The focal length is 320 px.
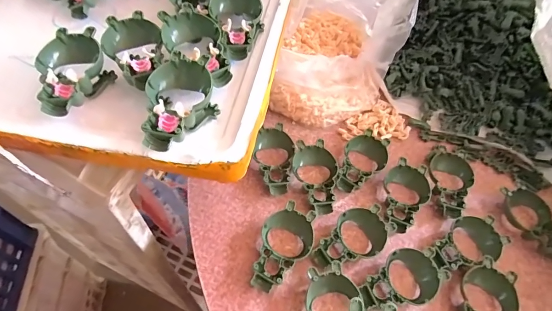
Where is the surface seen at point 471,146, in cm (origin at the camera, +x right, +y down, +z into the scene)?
(30.5, -1.5, 50.6)

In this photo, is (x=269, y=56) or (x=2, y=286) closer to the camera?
(x=269, y=56)

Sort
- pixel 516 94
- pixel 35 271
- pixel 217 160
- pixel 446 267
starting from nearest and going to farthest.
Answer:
pixel 217 160 → pixel 446 267 → pixel 516 94 → pixel 35 271

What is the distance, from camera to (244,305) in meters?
0.350

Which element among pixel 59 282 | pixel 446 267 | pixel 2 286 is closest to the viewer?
pixel 446 267

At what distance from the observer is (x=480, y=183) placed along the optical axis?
0.478 metres

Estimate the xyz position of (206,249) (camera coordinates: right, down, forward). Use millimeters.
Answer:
(-82, 110, 379)

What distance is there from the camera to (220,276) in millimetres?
364

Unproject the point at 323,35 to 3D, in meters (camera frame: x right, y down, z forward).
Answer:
(0.084, -0.210, 0.567)

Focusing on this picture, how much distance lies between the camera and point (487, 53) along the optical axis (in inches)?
21.84

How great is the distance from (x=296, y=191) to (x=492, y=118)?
36.2cm

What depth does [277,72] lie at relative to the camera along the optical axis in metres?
0.471

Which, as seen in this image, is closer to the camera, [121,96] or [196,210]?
[121,96]

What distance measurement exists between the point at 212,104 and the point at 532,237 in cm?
44.2

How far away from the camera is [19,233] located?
2.100 feet

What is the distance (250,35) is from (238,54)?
0.026 m

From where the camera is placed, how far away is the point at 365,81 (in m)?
0.520

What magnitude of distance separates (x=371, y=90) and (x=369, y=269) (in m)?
0.281

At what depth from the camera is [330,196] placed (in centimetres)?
41.3

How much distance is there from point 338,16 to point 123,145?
0.459 m

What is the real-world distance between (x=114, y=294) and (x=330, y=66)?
0.990 metres

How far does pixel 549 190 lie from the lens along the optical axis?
0.487 m

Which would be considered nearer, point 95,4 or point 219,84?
point 219,84
